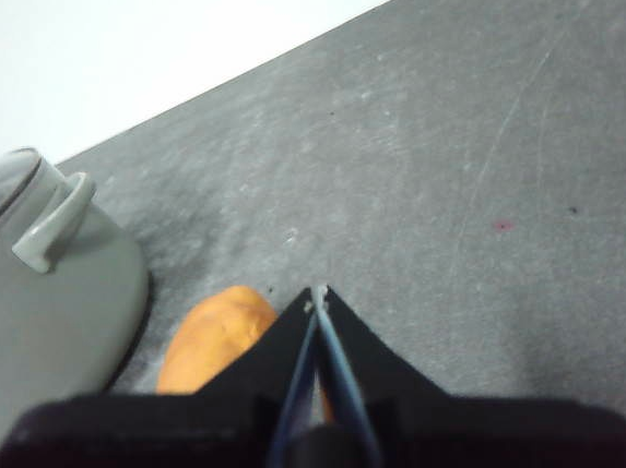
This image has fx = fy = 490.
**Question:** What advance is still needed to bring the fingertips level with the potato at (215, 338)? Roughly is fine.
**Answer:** Around 7 cm to go.

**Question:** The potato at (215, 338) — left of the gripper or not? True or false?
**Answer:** True.

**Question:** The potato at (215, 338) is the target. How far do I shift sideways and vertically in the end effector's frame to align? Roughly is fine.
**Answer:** Move the gripper 5 cm left and 7 cm down.

